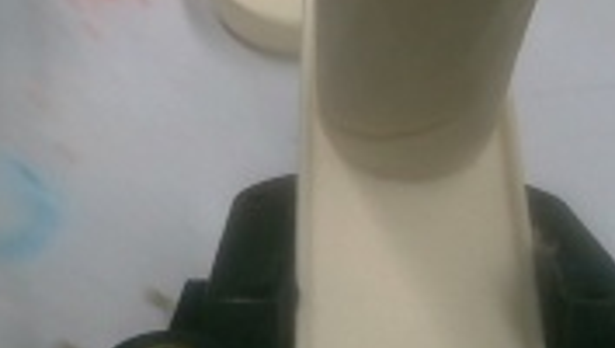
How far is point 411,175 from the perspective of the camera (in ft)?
0.313

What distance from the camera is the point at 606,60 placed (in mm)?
378

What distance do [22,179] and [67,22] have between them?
0.086 meters

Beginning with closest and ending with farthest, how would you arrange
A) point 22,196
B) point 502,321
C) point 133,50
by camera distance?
1. point 502,321
2. point 22,196
3. point 133,50

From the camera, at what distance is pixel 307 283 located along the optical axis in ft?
0.285

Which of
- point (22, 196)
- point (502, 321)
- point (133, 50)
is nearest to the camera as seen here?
point (502, 321)

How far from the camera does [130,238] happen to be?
0.245 metres

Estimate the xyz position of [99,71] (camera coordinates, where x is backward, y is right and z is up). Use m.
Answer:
(-0.295, -0.080, 0.039)

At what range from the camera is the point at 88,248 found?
239 mm

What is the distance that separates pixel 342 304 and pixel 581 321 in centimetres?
2.6

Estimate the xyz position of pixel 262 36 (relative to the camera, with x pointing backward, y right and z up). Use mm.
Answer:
(-316, -18, 56)

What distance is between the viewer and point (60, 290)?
0.744ft

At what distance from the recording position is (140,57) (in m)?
0.305

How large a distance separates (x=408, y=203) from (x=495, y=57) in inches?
0.80

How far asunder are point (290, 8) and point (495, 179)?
264 mm

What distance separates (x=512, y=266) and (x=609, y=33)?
350mm

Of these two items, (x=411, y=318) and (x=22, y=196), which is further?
(x=22, y=196)

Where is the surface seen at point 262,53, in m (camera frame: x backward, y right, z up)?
(-0.323, -0.019, 0.050)

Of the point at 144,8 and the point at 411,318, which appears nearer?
the point at 411,318

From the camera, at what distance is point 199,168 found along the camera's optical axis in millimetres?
271

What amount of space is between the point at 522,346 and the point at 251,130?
0.713 ft

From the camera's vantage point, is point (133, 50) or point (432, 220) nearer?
point (432, 220)

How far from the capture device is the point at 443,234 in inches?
3.55
